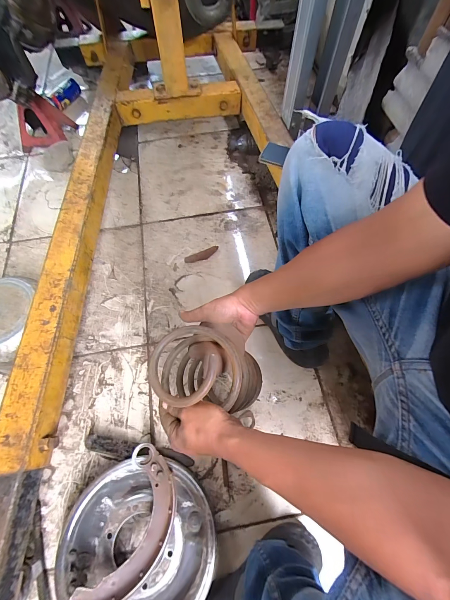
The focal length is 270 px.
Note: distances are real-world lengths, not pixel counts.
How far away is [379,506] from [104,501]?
499mm

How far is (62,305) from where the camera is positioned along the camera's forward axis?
542mm

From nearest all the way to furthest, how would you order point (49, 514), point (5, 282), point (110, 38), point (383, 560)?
point (383, 560), point (49, 514), point (5, 282), point (110, 38)

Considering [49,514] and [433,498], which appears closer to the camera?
[433,498]

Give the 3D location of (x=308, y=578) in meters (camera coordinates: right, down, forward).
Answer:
(0.116, 0.385, 0.368)

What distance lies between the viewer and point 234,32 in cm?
94.1

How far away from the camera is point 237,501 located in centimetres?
53.9

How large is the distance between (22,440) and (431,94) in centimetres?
92.1

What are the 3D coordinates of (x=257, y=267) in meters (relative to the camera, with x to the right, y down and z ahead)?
(0.094, -0.094, 0.780)

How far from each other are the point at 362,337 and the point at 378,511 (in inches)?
8.52

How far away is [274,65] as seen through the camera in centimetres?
114.4

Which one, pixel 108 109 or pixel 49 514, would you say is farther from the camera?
pixel 108 109

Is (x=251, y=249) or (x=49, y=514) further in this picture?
(x=251, y=249)

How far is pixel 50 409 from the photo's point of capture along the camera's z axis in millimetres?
483

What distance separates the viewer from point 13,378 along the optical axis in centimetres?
47.7

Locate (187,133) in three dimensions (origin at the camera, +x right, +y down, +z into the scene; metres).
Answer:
(-0.143, -0.628, 1.007)

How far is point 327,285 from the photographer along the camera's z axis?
13.75 inches

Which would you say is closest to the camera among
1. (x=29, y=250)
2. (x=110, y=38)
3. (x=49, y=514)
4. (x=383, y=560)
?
(x=383, y=560)

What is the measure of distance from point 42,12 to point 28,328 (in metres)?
0.97

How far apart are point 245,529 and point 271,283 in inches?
19.22

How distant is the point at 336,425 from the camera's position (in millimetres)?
597

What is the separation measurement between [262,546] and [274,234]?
72.6 centimetres

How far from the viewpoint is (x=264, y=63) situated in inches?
44.70
